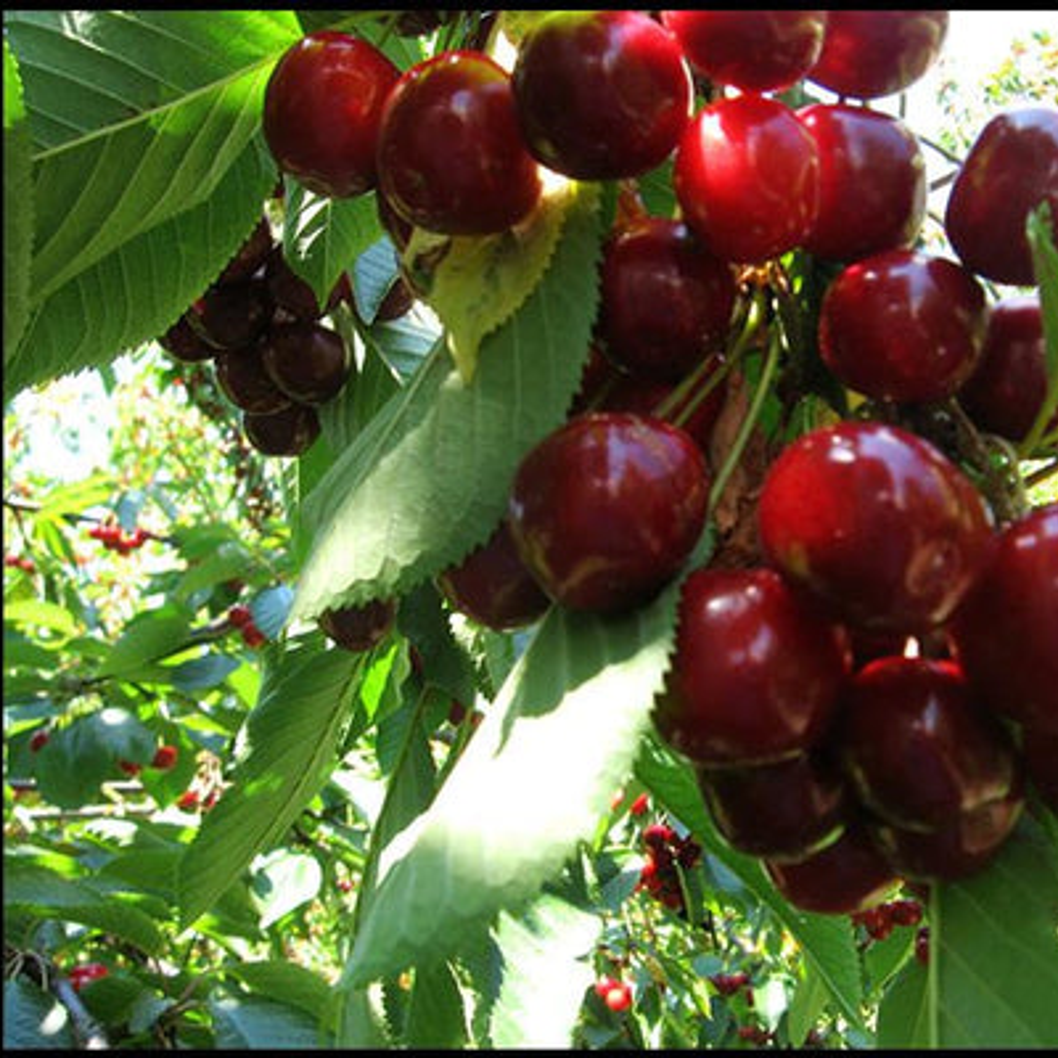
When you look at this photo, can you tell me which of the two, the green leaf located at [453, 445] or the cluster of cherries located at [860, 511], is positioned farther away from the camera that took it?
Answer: As for the green leaf located at [453, 445] and the cluster of cherries located at [860, 511], the farther away is the green leaf.
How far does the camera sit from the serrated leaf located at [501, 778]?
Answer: Looking through the camera, the serrated leaf located at [501, 778] is about 8.7 inches away.
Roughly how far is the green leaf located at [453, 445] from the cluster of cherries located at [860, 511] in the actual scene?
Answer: The distance separating the green leaf located at [453, 445] and the cluster of cherries located at [860, 511] is roughly 2.3 inches.
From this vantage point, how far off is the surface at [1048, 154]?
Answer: From the viewpoint of this photo, the surface at [1048, 154] is 9.5 inches away.
